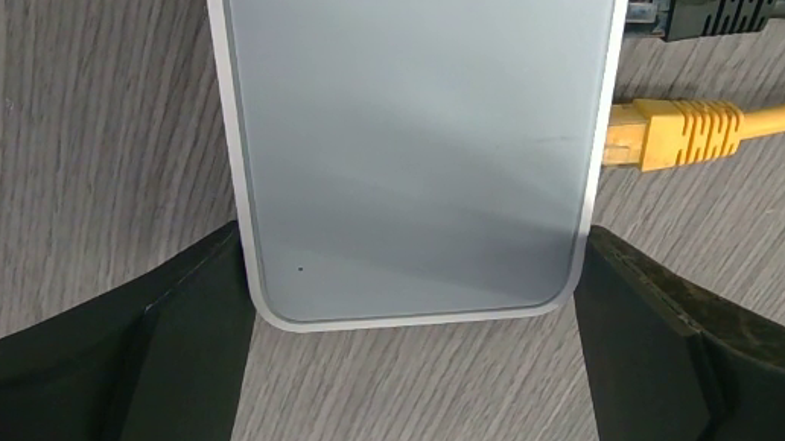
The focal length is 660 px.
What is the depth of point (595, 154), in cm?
12.5
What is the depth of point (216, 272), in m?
0.116
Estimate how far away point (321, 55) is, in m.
0.110
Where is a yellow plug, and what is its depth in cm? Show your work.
Pixel: (664, 133)
Edge pixels: (672, 166), (674, 100)
Size in the image = √((674 - 672)² + (166 - 100)²) = 66 px
Physical size ≈ 1.4 cm
Depth = focal length · physical size / size in the image = 660 · 1.4 / 66 = 14.0 cm
